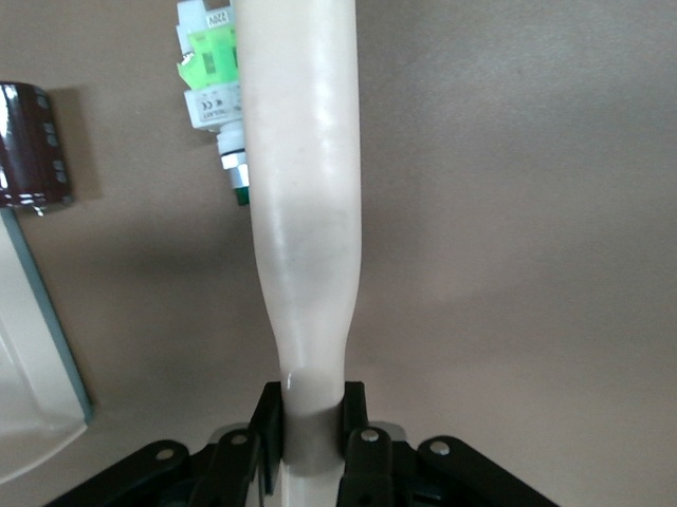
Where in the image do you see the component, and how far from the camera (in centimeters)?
[208,75], 15.0 centimeters

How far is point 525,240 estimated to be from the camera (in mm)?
186

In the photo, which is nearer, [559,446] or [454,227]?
[454,227]

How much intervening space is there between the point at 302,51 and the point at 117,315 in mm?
161

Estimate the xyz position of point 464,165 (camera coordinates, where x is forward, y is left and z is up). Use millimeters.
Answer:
(180, -54, 40)

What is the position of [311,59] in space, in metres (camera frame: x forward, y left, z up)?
(0.117, 0.009, 0.056)

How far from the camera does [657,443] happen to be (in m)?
0.209

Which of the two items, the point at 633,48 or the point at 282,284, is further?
the point at 633,48

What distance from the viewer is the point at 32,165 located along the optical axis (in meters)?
0.166

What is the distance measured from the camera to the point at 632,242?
18.4 cm

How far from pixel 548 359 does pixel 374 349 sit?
0.280 ft

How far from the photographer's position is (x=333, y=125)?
0.124m

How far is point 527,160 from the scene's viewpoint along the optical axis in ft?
0.583

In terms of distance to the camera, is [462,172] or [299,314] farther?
[462,172]

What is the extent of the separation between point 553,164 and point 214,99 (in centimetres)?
14.4

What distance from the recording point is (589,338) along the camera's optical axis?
197mm

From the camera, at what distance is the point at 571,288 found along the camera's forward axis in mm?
191

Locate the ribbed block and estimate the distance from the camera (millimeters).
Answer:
[35,147], 166 millimeters

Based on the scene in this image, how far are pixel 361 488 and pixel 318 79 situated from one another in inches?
4.21
